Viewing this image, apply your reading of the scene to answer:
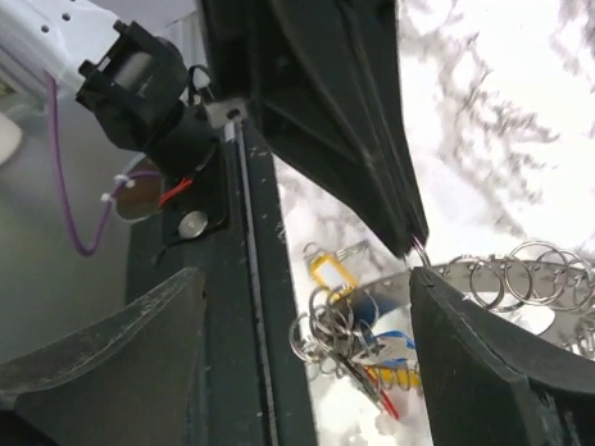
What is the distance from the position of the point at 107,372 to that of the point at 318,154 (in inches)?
5.08

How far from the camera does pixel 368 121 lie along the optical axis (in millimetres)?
164

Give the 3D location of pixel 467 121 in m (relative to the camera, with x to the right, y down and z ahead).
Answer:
(0.142, -0.085, 0.412)

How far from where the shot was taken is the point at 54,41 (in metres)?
0.388

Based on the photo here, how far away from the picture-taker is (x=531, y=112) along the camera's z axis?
38.9 centimetres

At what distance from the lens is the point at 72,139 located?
667 mm

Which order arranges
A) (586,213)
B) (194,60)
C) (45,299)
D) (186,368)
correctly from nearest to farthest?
1. (186,368)
2. (586,213)
3. (45,299)
4. (194,60)

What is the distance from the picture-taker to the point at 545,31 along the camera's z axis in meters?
0.425

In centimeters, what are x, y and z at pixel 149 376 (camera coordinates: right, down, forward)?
(-3.0, 3.1, 10.3)

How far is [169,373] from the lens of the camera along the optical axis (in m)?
0.116

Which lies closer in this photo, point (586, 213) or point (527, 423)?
point (527, 423)

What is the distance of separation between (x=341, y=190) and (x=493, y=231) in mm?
203

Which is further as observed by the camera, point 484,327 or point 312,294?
point 312,294

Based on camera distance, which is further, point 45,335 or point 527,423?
point 45,335

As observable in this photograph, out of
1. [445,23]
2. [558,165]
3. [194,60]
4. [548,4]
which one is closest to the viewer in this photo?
[558,165]

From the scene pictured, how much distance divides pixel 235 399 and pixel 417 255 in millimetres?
242

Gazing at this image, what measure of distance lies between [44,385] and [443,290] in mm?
84

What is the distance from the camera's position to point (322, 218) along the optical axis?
1.396ft

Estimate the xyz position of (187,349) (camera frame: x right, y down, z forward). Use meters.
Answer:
(-0.028, 0.032, 0.131)

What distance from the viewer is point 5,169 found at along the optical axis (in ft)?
2.293

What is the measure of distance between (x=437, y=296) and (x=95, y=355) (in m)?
0.071

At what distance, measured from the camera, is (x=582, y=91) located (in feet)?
1.240

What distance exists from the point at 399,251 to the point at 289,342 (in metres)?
0.225
